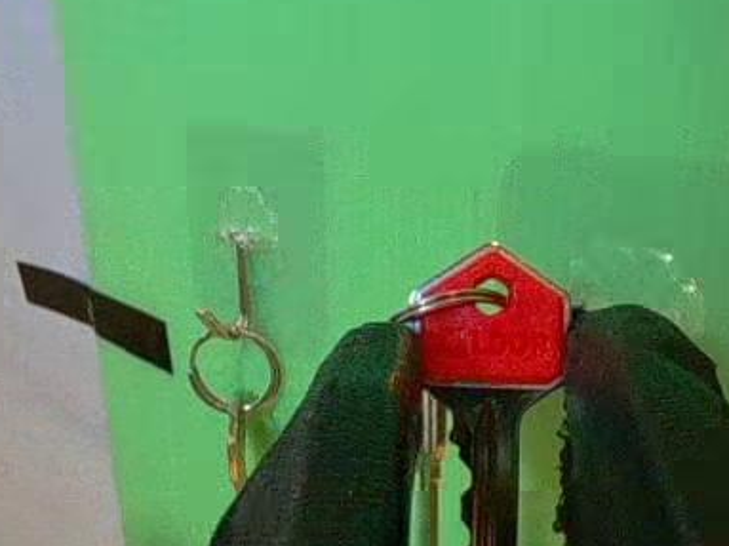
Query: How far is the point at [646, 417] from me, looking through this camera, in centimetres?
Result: 7.4 cm
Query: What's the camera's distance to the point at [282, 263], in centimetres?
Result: 17.5 cm
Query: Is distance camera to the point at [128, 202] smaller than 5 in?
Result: No
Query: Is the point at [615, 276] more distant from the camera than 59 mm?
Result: Yes
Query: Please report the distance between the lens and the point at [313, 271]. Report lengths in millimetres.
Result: 167 mm
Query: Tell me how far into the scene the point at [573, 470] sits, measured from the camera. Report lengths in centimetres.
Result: 9.4 cm
